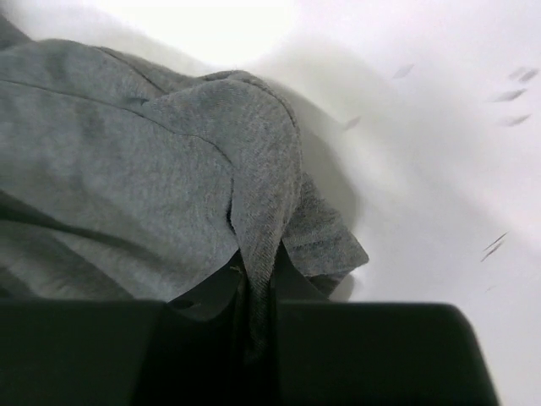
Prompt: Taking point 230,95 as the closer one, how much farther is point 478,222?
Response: 4.6 centimeters

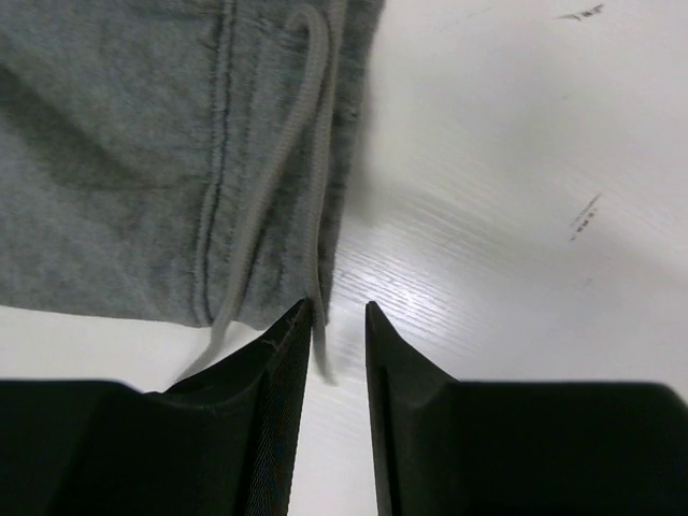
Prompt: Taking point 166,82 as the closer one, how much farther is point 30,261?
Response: 2.6 centimeters

